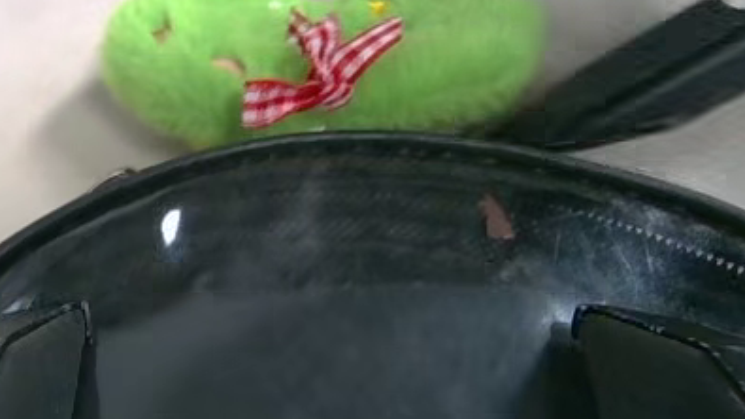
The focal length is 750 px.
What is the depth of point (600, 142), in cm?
13.4
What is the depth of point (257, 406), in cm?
10.3
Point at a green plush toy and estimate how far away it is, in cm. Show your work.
Position in the image: (430, 53)
Edge pixels: (104, 59), (538, 59)
Span in the image = 538 − 104 = 434 px
Physical span ≈ 8.4 cm
Distance = focal length × physical span ÷ span in the image = 750 × 8.4 ÷ 434 = 14.5 cm
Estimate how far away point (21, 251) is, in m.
0.114
